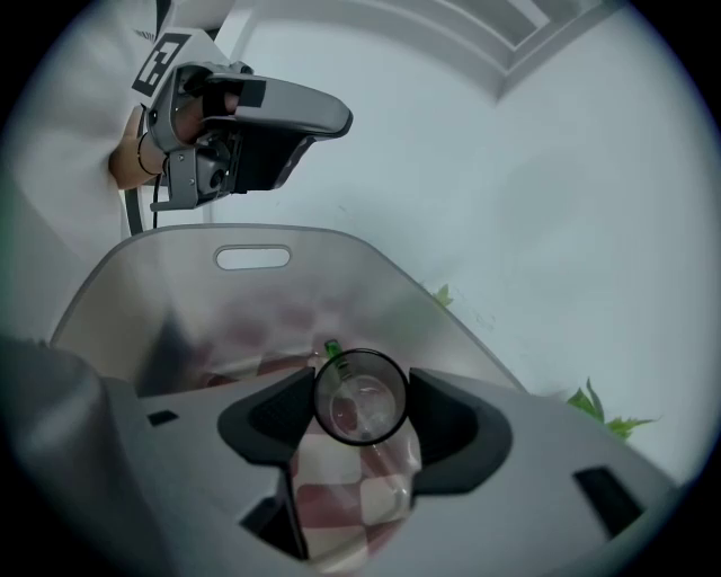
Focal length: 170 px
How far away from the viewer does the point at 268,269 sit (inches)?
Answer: 7.4 in
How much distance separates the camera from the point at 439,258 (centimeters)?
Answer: 50.6 cm
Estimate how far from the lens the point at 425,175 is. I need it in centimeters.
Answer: 46.3 cm
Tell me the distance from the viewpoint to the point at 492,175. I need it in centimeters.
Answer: 36.3 cm
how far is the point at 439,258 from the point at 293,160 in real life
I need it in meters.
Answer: 0.495 m
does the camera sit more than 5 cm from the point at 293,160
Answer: yes
